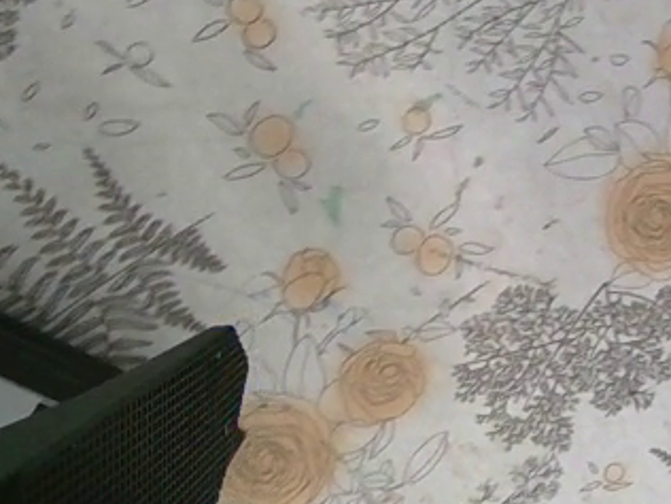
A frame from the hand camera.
The spot at [559, 254] appears at a camera distance of 29.2 cm.
The spot at [565, 41] appears at a camera distance of 27.9 cm.
The spot at [432, 451] appears at a camera distance of 29.8 cm.
The spot at [476, 13] appears at a camera distance of 27.5 cm.
